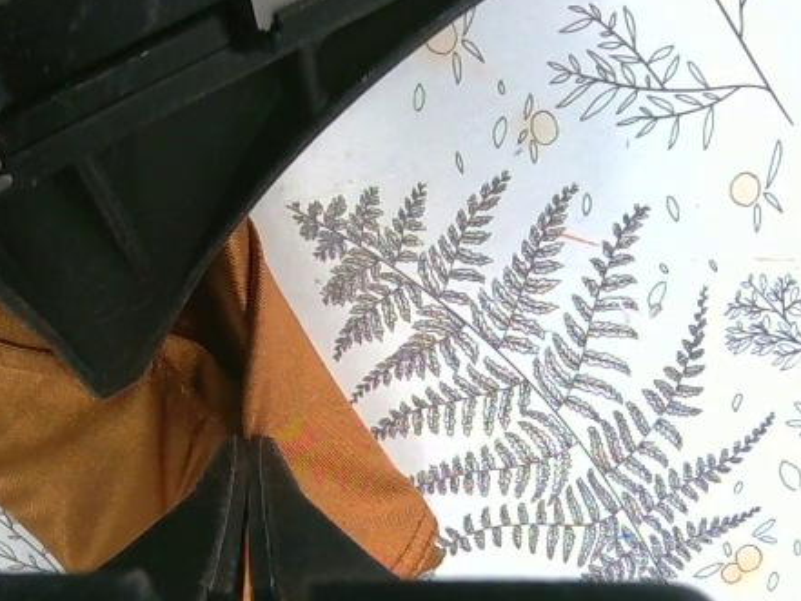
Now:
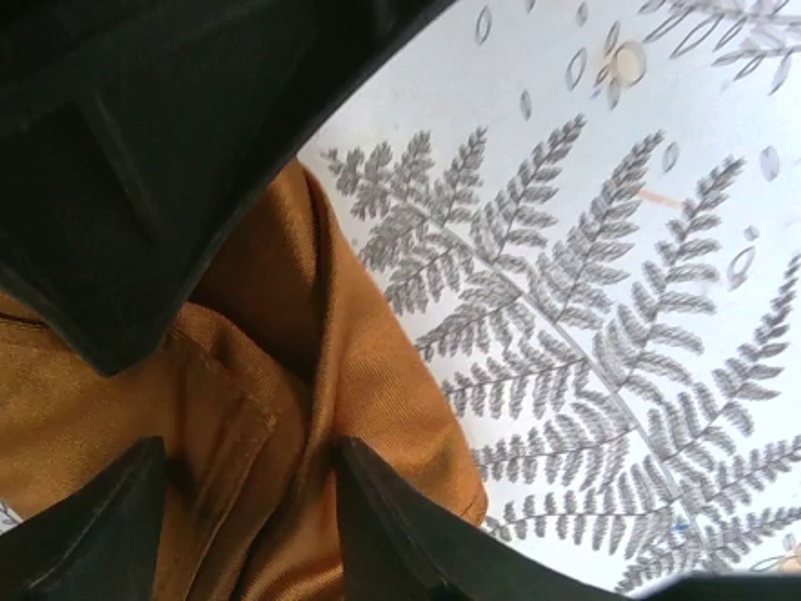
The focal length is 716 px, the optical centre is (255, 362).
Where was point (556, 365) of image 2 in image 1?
[501, 387]
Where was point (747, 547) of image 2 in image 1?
[689, 554]
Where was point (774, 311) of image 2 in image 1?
[691, 336]
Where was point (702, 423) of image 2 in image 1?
[636, 439]
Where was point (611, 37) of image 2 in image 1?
[527, 105]
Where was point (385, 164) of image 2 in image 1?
[341, 214]
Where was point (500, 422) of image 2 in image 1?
[454, 439]
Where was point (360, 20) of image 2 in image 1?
[298, 96]
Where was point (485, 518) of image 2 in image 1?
[444, 530]
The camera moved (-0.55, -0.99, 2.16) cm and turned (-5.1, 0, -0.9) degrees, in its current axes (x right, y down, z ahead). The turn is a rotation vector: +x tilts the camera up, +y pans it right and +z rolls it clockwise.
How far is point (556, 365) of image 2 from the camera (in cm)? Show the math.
Match in image 1: (501, 387)
Lens distortion: small
With the camera's turn undone = (501, 387) rotated by (5.1, 0, 0.9) degrees = (501, 327)
Disparity in x = 501 - 556 = -55 px
Pixels from centre = 501 - 255 = 246 px
Depth = (focal length * move right - pixels from centre * move ahead) / disparity = (716 * (-0.55) - 246 * 2.16) / (-55) = (-393.8 - 531.36) / (-55) = -925.16 / (-55) = 16.8 cm
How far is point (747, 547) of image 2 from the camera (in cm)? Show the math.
Match in image 1: (689, 554)
Lens distortion: small
With the camera's turn undone = (689, 554) rotated by (5.1, 0, 0.9) degrees = (678, 494)
Disparity in x = 678 - 747 = -69 px
Pixels from centre = 678 - 255 = 423 px
Depth = (focal length * move right - pixels from centre * move ahead) / disparity = (716 * (-0.55) - 423 * 2.16) / (-69) = (-393.8 - 913.68) / (-69) = -1307.48 / (-69) = 18.9 cm
